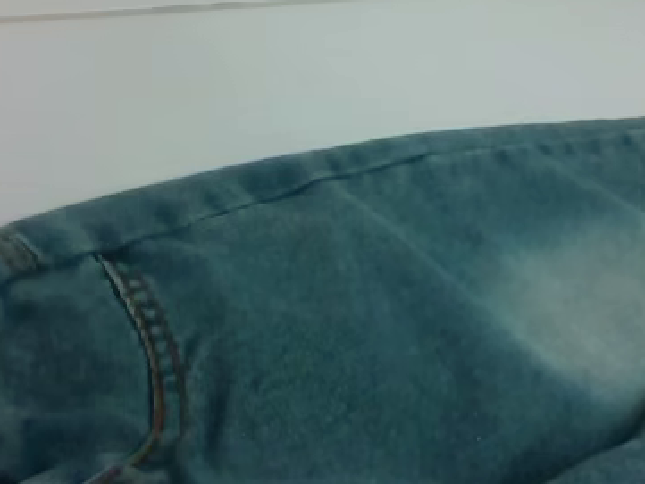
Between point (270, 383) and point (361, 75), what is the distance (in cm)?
20.8

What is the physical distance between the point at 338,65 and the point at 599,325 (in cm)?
15.9

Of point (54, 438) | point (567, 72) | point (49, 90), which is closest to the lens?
point (54, 438)

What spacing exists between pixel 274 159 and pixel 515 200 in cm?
11.1

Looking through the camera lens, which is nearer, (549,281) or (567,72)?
(549,281)

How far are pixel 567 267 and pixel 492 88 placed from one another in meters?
0.125

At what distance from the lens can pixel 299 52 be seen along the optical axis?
47.2 centimetres

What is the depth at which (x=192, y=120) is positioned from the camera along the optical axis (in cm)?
40.6

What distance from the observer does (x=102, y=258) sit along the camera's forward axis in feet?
1.024

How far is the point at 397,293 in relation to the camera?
1.192 feet

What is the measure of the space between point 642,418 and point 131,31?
23.9 cm

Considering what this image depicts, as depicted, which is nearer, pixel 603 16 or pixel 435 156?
pixel 435 156

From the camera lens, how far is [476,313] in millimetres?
377

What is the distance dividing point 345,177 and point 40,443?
175 millimetres

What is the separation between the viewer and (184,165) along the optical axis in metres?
0.385

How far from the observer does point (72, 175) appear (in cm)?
35.7

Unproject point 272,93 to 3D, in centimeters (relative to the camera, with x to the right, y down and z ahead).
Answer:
(-2.0, -5.9, 44.0)

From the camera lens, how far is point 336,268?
358 mm

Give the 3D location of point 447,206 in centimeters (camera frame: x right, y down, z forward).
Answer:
(4.7, -1.3, 41.7)

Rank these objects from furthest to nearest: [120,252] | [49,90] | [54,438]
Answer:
[49,90] → [120,252] → [54,438]

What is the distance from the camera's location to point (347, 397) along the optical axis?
319 millimetres

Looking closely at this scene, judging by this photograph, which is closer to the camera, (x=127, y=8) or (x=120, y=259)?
(x=120, y=259)

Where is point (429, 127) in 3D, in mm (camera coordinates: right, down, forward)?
(46, -49, 473)
